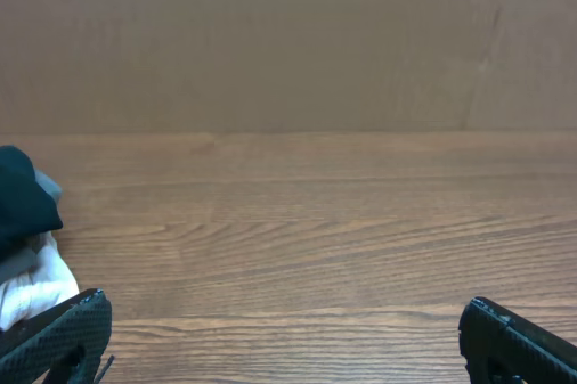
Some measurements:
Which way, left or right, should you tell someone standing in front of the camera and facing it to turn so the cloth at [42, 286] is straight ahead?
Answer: Right.
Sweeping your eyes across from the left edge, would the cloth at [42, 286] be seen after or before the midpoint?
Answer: Before.
